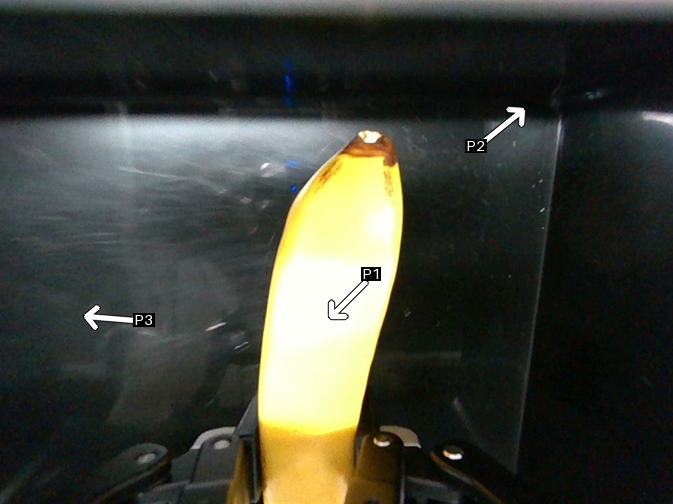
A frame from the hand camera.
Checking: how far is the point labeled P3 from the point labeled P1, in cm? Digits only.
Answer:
14.0
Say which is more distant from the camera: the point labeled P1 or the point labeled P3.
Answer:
point labeled P3
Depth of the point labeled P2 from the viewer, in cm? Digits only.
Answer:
17.6
